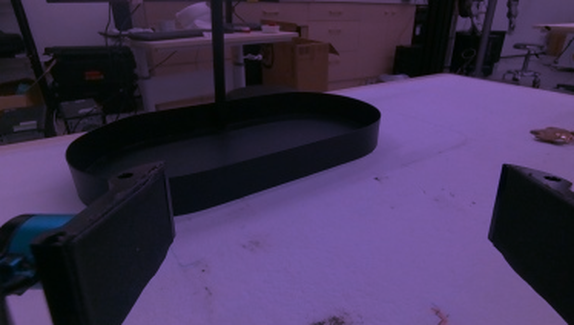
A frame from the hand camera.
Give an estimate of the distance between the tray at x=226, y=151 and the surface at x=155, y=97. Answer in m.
1.67 m.
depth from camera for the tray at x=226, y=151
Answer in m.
0.33 m.
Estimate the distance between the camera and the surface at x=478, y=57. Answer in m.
3.41 m.
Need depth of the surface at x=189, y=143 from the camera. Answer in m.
0.35 m.
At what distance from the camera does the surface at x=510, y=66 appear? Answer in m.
3.82 m.
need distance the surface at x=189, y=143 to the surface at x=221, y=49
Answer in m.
0.10 m.
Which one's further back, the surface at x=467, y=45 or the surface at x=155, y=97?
The surface at x=467, y=45.
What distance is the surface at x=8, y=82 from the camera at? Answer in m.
2.18 m.
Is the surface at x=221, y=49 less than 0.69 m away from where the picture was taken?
Yes.
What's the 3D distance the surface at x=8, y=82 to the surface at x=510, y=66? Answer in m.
4.79 m.
